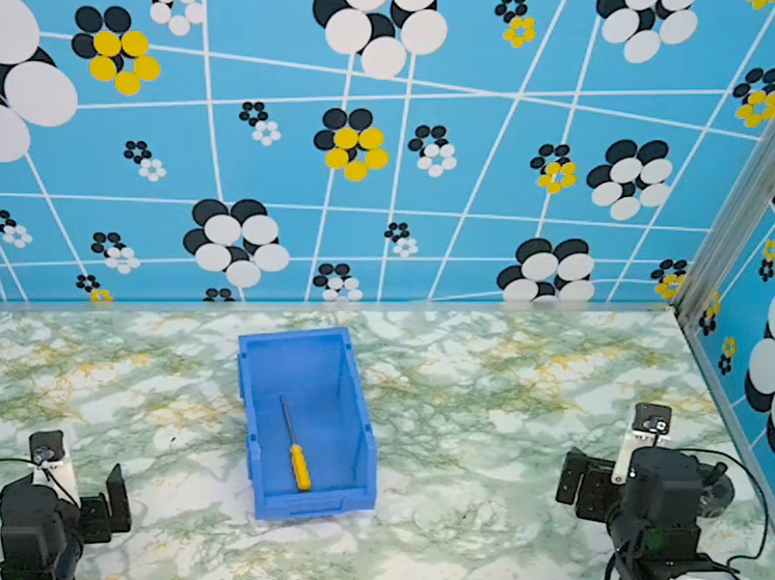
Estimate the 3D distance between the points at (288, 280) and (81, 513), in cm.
53.3
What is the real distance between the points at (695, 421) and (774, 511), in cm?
15.2
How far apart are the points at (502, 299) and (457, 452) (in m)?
0.335
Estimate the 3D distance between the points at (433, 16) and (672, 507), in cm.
61.8
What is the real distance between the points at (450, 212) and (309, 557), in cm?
55.0
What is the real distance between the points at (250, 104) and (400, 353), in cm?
42.6
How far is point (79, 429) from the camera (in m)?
1.078
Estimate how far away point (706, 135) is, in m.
1.021
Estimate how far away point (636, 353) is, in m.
1.169
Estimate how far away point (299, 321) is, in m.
1.218
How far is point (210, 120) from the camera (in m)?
1.021
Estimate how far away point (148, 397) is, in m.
1.116
